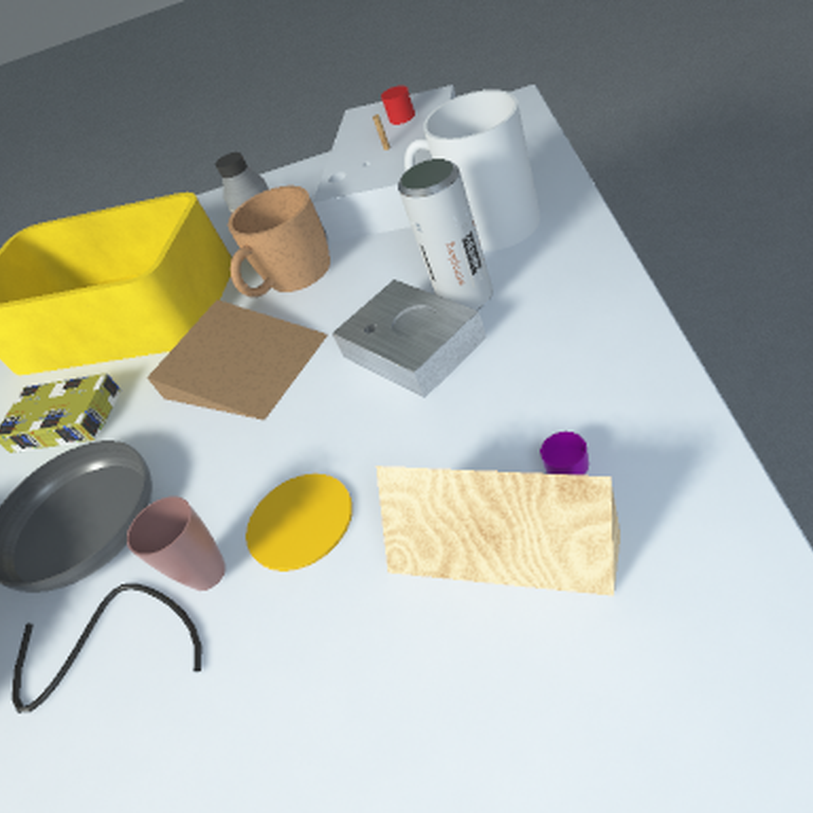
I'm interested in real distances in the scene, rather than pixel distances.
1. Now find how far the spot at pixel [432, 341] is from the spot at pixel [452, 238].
0.09 meters
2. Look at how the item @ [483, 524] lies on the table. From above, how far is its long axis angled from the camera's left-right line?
17°
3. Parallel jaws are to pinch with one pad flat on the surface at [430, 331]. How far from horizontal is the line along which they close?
84°
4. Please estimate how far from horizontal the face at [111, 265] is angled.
90°
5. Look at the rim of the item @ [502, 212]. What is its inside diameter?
0.08 meters
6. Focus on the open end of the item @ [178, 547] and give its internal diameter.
0.04 meters
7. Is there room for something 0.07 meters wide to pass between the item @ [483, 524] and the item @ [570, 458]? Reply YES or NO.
NO
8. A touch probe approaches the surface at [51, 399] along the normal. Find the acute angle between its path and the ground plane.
90°
